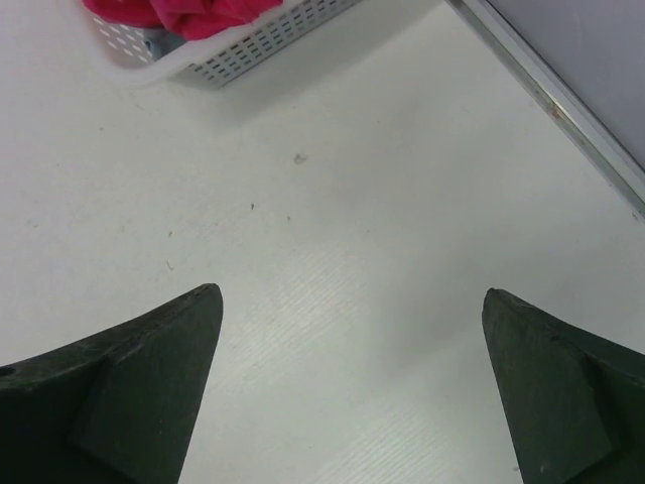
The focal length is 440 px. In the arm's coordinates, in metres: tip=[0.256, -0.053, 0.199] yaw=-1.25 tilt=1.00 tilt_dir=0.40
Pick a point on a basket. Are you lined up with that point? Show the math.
Basket: at (286, 22)
Spot straight below the gripper: (383, 294)
Gap right in the image ≈ -0.072 m
Gap up in the image ≈ 0.211 m
Image right, in the arm's axes = (cos(yaw), sin(yaw)) = (cos(-1.25), sin(-1.25)) = (0.315, -0.949)
Image up, in the arm's axes = (-sin(yaw), cos(yaw)) = (0.949, 0.315)
Move = gap right × image right + gap up × image up = -0.072 × (0.315, -0.949) + 0.211 × (0.949, 0.315) = (0.178, 0.135) m
Target = tip + move = (0.256, -0.053) + (0.178, 0.135) = (0.434, 0.082) m
Length of the move = √(0.178² + 0.135²) = 0.223 m
Lined up (within 0.02 m)? 0.223 ≥ 0.02, so no
